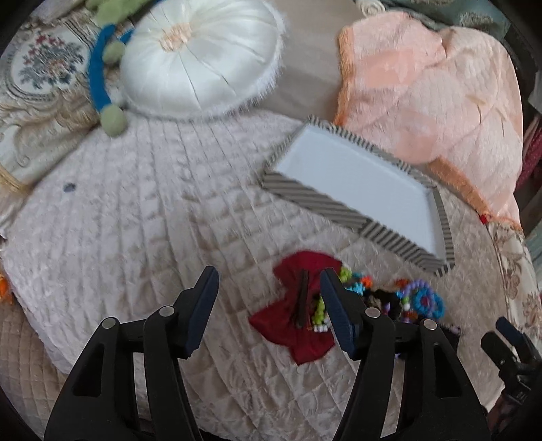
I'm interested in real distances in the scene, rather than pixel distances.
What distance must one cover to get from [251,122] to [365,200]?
27.7cm

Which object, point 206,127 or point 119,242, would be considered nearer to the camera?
point 119,242

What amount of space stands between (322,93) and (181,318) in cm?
53.7

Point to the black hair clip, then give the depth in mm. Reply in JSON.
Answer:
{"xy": [303, 299], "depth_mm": 175}

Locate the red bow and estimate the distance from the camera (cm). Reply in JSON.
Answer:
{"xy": [298, 315], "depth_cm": 16.6}

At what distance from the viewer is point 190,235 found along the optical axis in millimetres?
218

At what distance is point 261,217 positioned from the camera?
0.850ft

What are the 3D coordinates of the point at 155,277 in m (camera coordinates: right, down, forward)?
(-0.113, 0.055, 0.184)

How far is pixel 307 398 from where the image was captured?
0.14 meters

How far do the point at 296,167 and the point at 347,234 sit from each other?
5.35 inches

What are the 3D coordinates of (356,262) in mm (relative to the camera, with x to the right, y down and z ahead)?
(110, 50, 242)

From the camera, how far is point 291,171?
319 mm

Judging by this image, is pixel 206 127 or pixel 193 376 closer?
pixel 193 376

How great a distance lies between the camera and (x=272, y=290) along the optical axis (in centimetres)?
20.3

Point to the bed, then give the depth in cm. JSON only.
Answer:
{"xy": [142, 217], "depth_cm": 22.3}

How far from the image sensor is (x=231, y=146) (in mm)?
339

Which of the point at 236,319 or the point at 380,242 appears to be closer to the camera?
the point at 236,319

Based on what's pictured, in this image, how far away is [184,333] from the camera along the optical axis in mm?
65

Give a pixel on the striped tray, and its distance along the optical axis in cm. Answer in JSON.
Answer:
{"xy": [345, 179], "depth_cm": 33.5}

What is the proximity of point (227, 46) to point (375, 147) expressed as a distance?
36.0cm

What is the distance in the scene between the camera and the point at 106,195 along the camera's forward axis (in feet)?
0.76
